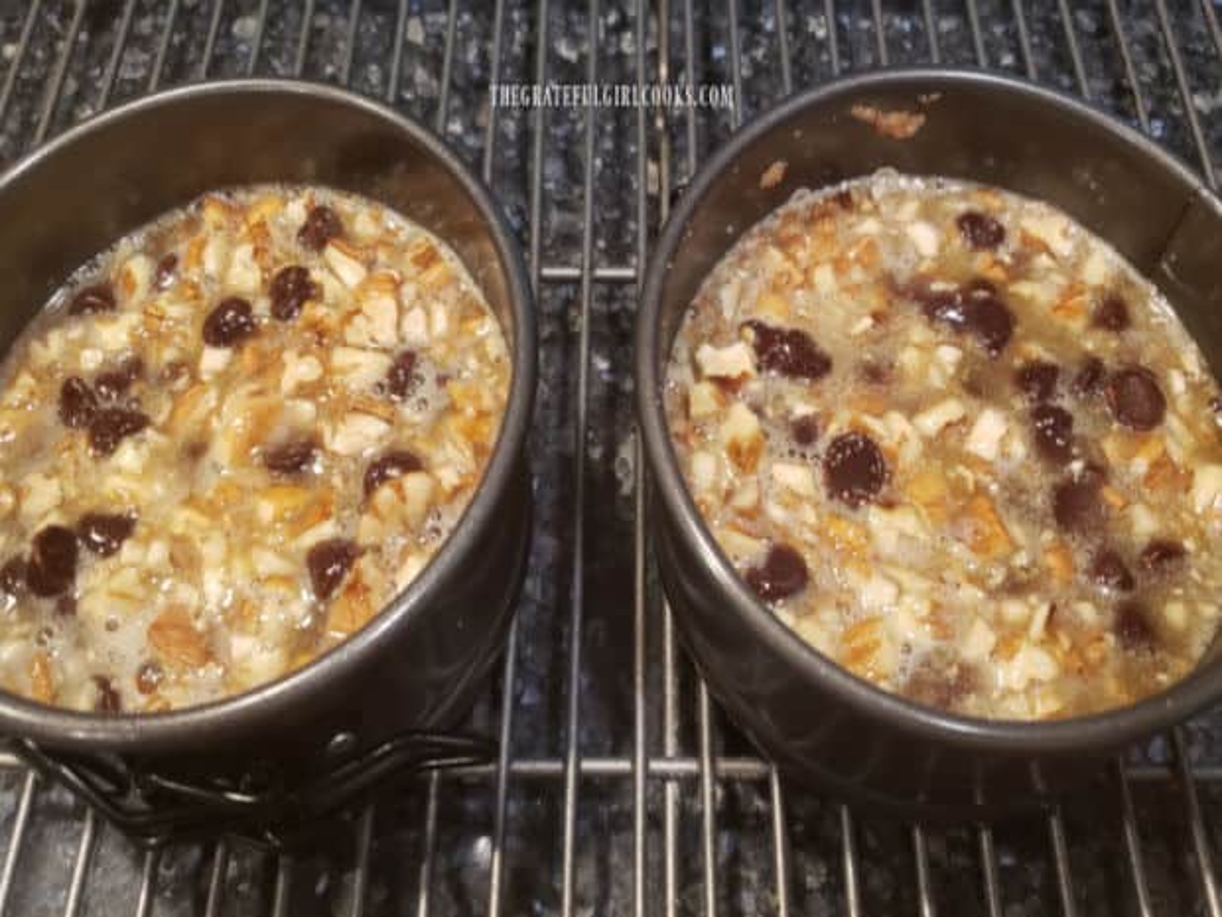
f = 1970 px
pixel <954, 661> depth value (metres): 0.310
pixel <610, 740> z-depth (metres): 0.348
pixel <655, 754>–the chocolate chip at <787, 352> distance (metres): 0.074
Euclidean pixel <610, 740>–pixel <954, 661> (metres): 0.069
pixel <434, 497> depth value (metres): 0.320
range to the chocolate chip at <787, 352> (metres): 0.333
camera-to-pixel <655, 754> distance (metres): 0.345
